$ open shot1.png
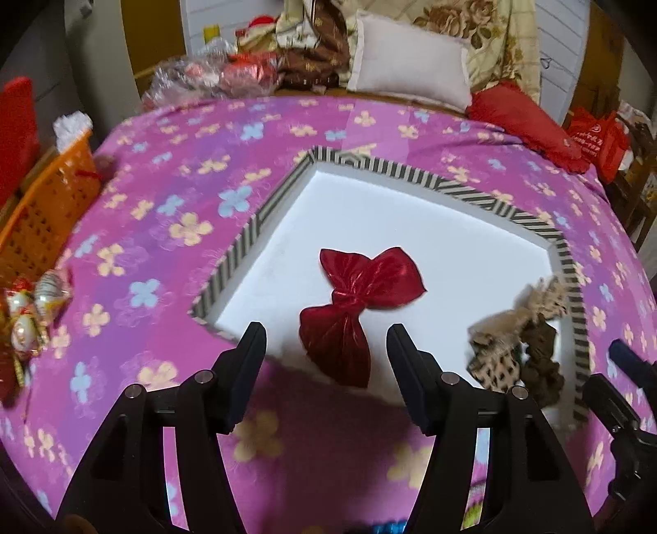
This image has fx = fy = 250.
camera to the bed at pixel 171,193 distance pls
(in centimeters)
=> 28.3 centimetres
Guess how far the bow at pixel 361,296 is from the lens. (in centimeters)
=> 17.6 centimetres
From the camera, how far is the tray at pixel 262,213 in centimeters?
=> 20.9 centimetres
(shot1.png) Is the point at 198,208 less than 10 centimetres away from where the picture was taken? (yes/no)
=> No
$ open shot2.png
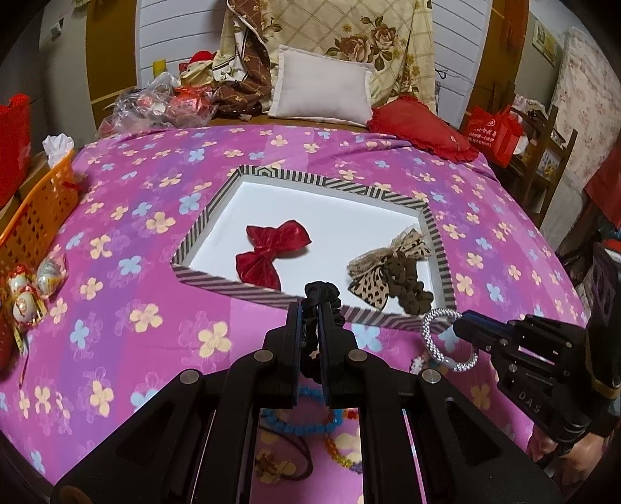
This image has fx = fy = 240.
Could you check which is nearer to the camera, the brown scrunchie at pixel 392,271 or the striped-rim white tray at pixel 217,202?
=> The brown scrunchie
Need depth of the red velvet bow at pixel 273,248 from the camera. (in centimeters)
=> 28.1 centimetres
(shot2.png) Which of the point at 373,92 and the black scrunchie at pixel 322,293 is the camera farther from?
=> The point at 373,92
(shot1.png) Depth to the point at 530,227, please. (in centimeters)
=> 22.4 centimetres
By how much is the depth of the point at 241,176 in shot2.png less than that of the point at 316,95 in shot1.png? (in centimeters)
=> 21.6 centimetres
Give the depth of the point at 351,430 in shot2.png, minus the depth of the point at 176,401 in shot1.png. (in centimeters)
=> 10.7 centimetres
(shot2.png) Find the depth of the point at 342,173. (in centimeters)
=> 46.7 centimetres
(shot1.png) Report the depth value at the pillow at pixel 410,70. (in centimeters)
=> 55.2 centimetres
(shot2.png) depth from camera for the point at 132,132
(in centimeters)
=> 53.9 centimetres
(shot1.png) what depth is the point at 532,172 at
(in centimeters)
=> 35.2 centimetres
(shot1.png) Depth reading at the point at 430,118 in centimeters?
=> 42.2 centimetres
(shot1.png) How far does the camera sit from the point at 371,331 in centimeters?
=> 18.3 centimetres
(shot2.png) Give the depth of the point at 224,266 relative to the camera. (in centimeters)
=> 28.0 centimetres
